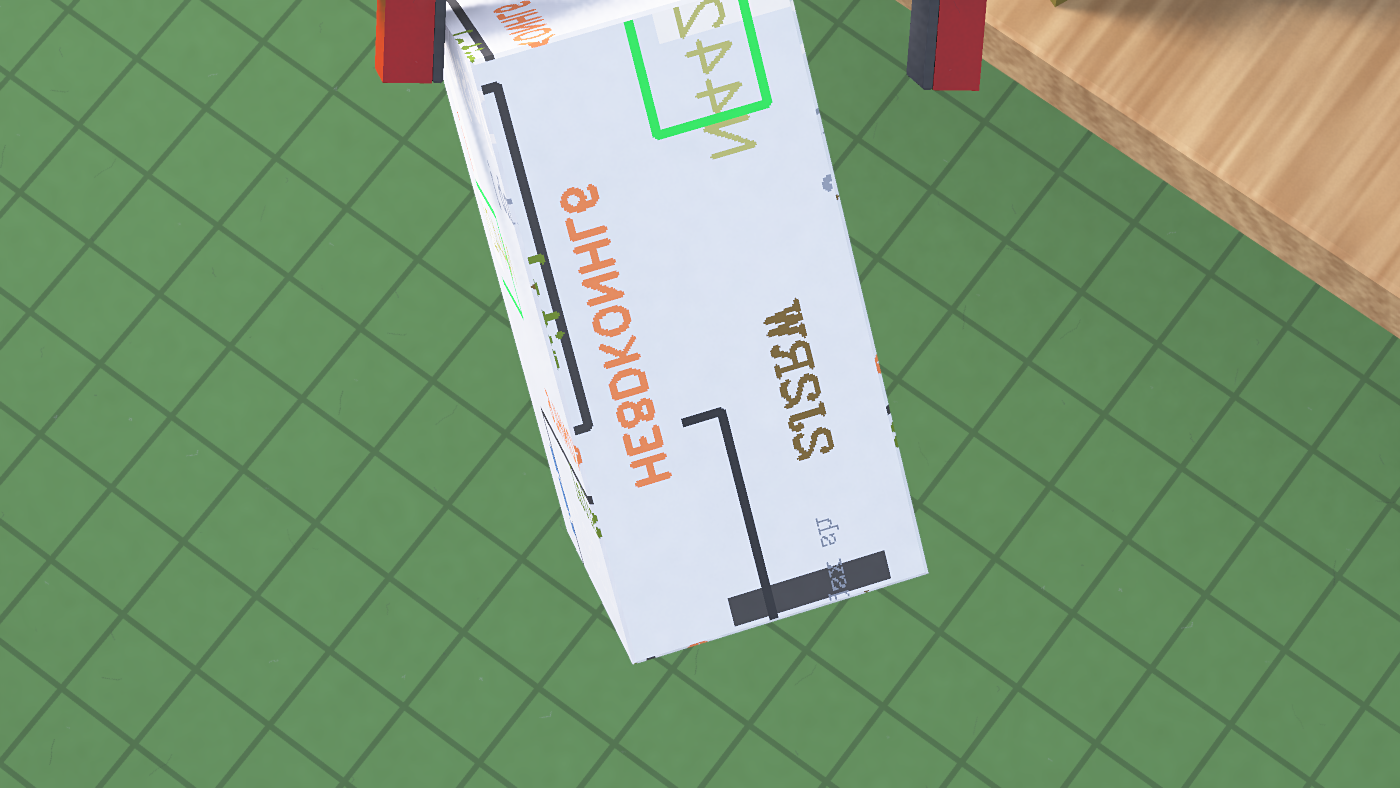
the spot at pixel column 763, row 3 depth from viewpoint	2.2 ft
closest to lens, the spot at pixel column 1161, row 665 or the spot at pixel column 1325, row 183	The spot at pixel column 1325, row 183
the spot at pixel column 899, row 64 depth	6.3 ft
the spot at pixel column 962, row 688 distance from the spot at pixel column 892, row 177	0.9 ft
